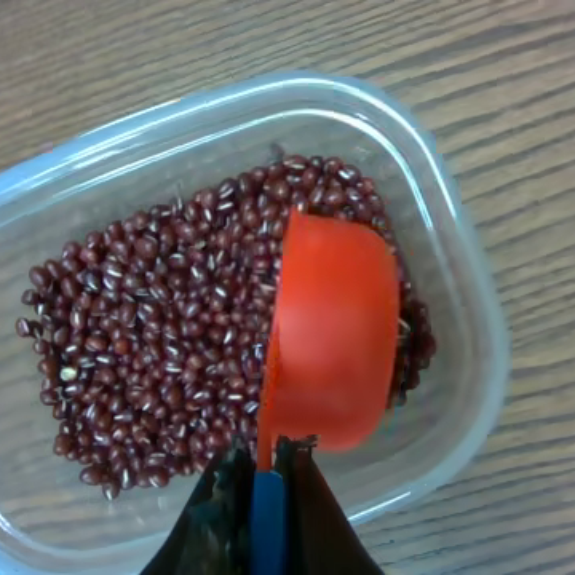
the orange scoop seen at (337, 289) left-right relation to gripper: Right
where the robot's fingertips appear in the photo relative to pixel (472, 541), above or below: Above
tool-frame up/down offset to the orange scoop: 2.3 centimeters up
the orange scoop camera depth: 11.5 centimeters
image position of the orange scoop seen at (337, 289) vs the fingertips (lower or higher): Higher
